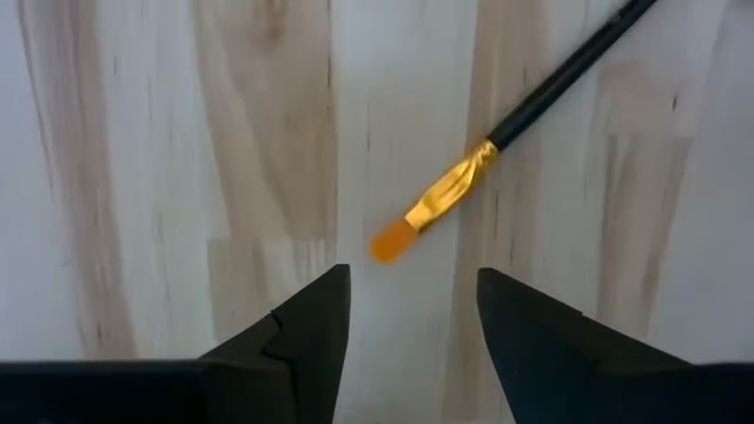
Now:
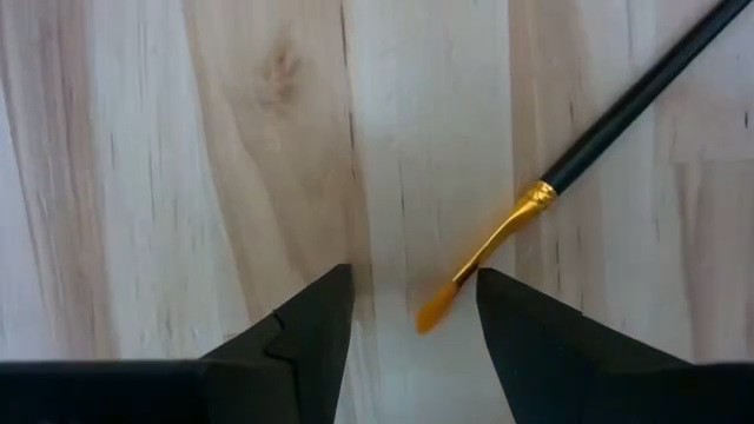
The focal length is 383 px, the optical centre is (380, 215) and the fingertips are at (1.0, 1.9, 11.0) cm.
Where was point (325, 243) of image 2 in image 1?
[299, 171]
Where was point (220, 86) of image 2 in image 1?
[215, 18]
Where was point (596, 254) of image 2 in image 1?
[529, 205]
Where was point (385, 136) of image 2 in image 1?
[358, 80]
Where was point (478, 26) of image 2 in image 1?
out of view
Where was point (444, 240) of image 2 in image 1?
[400, 178]
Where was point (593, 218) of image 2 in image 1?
[528, 174]
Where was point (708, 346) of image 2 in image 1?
[611, 293]
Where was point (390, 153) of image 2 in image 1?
[361, 96]
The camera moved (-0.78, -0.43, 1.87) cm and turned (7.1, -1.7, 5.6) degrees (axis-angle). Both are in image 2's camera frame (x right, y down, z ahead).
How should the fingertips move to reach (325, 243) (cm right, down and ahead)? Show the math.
Same point in image 1: (299, 171)
Lens distortion: small
With the camera's turn undone = (299, 171) rotated by (-7.1, 1.7, -5.6) degrees = (310, 226)
Shift in y = 226 - 243 = -17 px
Pixels from centre = 226 - 215 = 11 px
Depth = (focal length * move down - pixels from centre * move ahead) / shift = (383 * (-0.43) - 11 * 1.87) / (-17) = (-164.69 - 20.57) / (-17) = -185.26 / (-17) = 10.9 cm
Right of the camera = (x - centre x) * depth / focal length = (325 - 380) * 10.9 / 383 = -1.6 cm
Down from the camera = (y - centre y) * depth / focal length = (243 - 215) * 10.9 / 383 = 0.8 cm
From the fingertips = (right, down, depth) - fingertips = (-1.6, 0.8, 10.9) - (1.0, 1.9, 11.0) = (-2.6, -1.1, -0.1) cm
Would closing now pinch that exact spot? maybe
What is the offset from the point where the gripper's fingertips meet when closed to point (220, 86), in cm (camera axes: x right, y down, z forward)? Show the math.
Same point in image 1: (215, 18)
Lens distortion: small
With the camera's turn undone = (215, 18) rotated by (-7.1, 1.7, -5.6) degrees = (221, 92)
Shift in y = 92 - 86 = 6 px, too small to triangulate
Estimated depth: about 9.5 cm
Right of the camera = (x - centre x) * depth / focal length = (220 - 380) * 9.5 / 383 = -4.0 cm
Down from the camera = (y - centre y) * depth / focal length = (86 - 215) * 9.5 / 383 = -3.2 cm
From the fingertips = (right, down, depth) - fingertips = (-4.0, -3.2, 9.5) - (1.0, 1.9, 11.0) = (-5.0, -5.1, -1.5) cm
Would closing now pinch that exact spot? no
